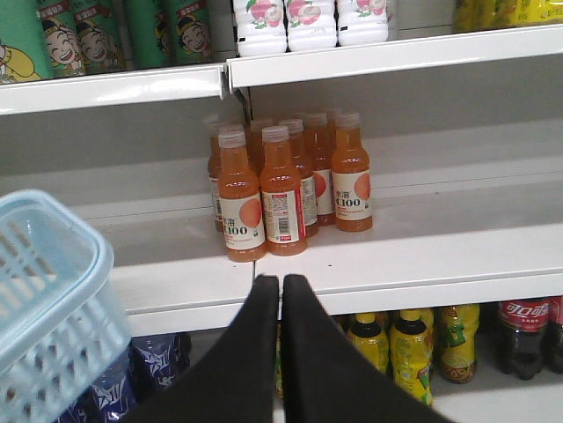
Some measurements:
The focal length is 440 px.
What do the fingertips have to move, sideways, up/down and forward/back, to reach the basket located at <63, 323>?
Options: 0.16 meters to the right, 0.14 meters up and 0.18 meters forward | 0.16 meters to the left, 0.14 meters down and 0.18 meters forward | 0.16 meters to the right, 0.14 meters down and 0.18 meters forward | 0.16 meters to the left, 0.14 meters up and 0.18 meters forward
Answer:
0.16 meters to the left, 0.14 meters down and 0.18 meters forward
